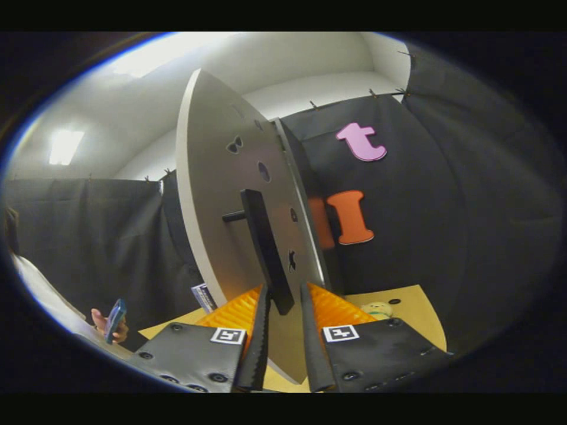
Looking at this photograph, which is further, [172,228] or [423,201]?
[172,228]

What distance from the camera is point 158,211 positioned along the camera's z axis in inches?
50.62

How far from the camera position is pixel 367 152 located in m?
0.756

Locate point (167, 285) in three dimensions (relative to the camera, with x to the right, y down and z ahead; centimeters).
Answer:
(-79.8, 56.3, 106.4)

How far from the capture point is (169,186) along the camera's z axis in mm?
1365

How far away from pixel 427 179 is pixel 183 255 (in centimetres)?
152.8

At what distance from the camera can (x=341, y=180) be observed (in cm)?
81.1

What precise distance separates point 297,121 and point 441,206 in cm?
82.7

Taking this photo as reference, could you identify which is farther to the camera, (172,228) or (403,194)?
(172,228)

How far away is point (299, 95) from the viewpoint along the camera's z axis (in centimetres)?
159.2

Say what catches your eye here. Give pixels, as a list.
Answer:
- light sleeve (42, 295)
- cabinet door (220, 176)
- small printed box (203, 295)
- phone (114, 319)
- yellow tabletop (414, 307)

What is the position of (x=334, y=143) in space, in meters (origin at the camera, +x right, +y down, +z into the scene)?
(0.233, -0.364, 0.817)

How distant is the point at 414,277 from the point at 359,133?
784 mm

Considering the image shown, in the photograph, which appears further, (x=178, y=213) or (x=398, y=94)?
(x=178, y=213)

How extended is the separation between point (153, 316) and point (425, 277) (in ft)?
5.079

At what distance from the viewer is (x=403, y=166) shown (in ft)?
2.281

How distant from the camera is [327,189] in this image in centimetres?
83.6

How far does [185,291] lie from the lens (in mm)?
1093
